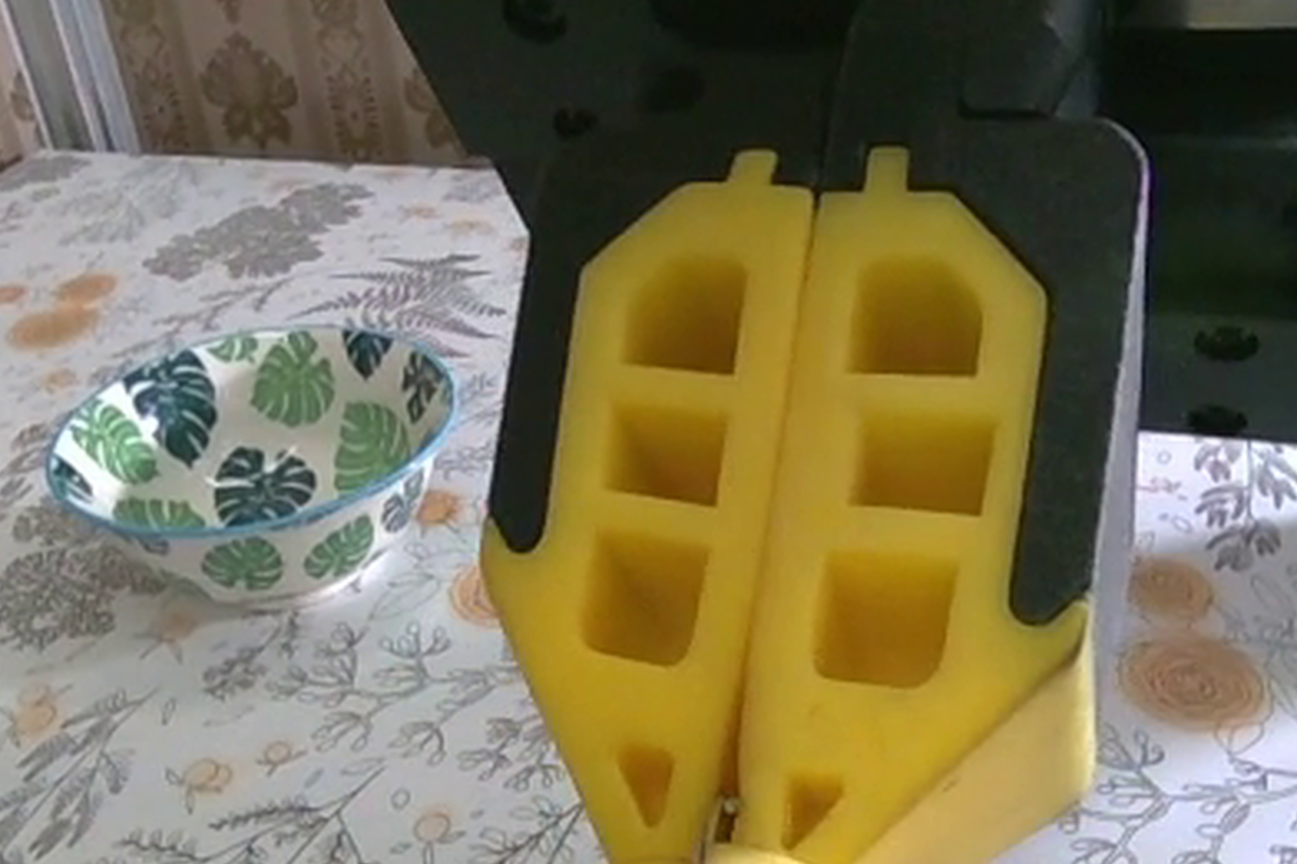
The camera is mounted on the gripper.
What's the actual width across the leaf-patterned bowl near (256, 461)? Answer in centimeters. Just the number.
11.5
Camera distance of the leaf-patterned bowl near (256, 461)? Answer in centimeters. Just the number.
44.4
